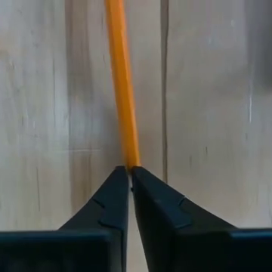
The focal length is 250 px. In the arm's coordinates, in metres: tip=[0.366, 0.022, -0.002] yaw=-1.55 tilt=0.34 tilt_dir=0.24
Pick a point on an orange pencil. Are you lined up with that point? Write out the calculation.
Orange pencil: at (121, 84)
Where the gripper would land: (135, 175)
Error right in the image: about -0.006 m
Error up in the image: about 0.041 m
Image right, in the arm's axes = (cos(yaw), sin(yaw)) = (cos(-1.55), sin(-1.55)) = (0.021, -1.000)
Image up, in the arm's axes = (-sin(yaw), cos(yaw)) = (1.000, 0.021)
Move = error right * image right + error up * image up = -0.006 * (0.021, -1.000) + 0.041 * (1.000, 0.021) = (0.041, 0.007) m
New position = tip + move = (0.366, 0.022) + (0.041, 0.007) = (0.407, 0.029) m
Length of the move = sqrt(0.041^2 + 0.007^2) = 0.042 m
Lined up (within 0.02 m)? 0.042 >= 0.02, so no
